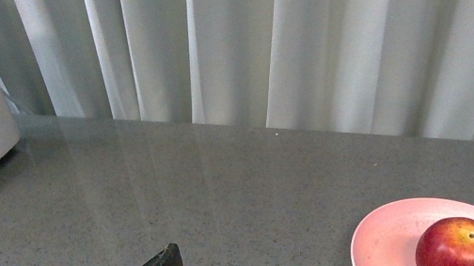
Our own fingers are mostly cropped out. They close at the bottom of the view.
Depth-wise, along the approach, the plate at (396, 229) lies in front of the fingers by 301 mm.
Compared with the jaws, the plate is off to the right.
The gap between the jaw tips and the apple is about 291 mm.
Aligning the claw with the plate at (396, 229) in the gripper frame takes 120 mm to the right and 220 mm down.
